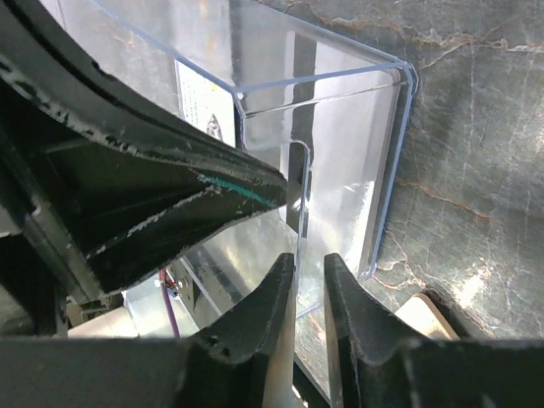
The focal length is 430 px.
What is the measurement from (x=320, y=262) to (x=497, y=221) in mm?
100

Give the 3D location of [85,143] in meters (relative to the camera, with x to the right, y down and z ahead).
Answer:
(-0.048, -0.016, 0.117)

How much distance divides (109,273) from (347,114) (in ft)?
0.33

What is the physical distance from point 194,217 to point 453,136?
0.09 meters

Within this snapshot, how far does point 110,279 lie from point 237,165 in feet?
0.19

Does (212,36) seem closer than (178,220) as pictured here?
No

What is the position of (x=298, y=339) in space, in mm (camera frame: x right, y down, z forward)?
(17, 84, 262)

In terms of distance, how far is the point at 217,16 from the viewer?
221mm

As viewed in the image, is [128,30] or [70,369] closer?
[70,369]

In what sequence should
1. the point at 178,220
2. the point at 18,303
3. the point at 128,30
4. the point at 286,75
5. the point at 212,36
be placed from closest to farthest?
the point at 18,303, the point at 178,220, the point at 286,75, the point at 212,36, the point at 128,30

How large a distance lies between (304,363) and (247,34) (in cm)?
19.3

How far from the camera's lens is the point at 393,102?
0.456ft

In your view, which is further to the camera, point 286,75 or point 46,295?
point 286,75

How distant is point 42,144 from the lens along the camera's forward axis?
111 mm

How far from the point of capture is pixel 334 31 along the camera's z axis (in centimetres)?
15.4

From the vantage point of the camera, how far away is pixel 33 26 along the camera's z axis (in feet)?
0.37

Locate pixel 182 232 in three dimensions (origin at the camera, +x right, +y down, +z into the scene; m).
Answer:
(-0.032, 0.011, 0.161)

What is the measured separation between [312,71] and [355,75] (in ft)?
0.09

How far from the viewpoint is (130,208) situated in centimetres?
14.6

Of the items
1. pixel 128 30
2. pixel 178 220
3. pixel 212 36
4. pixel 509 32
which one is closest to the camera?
pixel 509 32

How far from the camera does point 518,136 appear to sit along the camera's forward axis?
0.11 meters

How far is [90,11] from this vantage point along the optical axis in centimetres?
43.4

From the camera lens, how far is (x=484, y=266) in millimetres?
127
